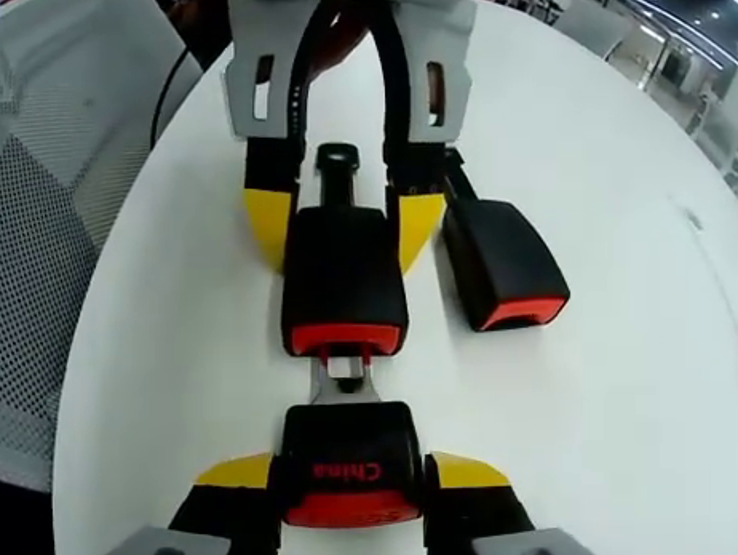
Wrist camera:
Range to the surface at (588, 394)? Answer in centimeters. 15.3
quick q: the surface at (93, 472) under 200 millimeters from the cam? Yes
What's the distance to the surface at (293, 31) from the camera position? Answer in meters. 0.098
